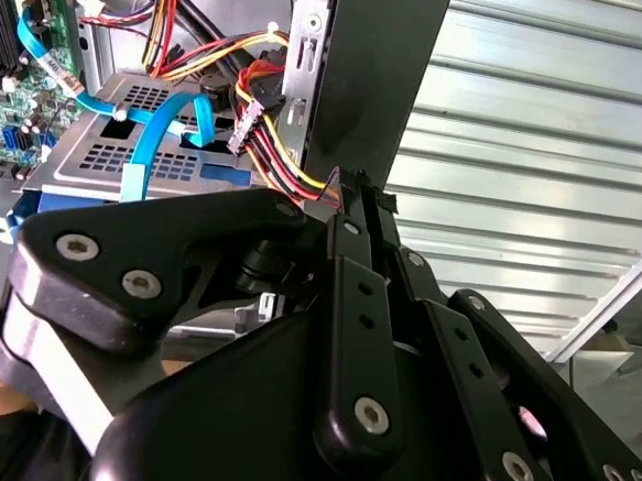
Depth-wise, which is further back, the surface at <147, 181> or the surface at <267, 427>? the surface at <147, 181>
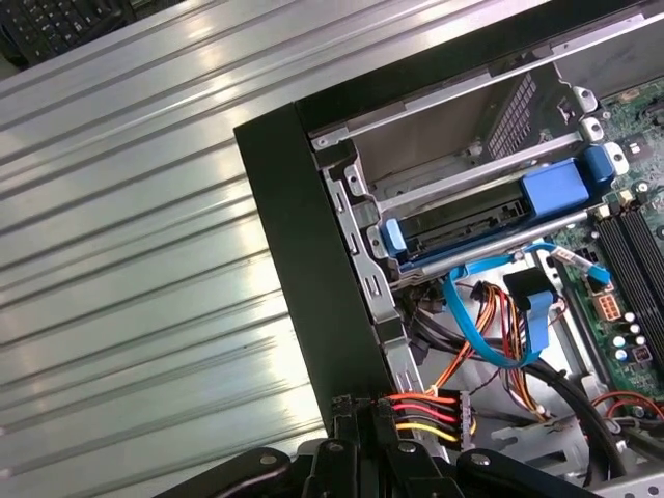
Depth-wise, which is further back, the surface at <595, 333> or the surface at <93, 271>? the surface at <93, 271>
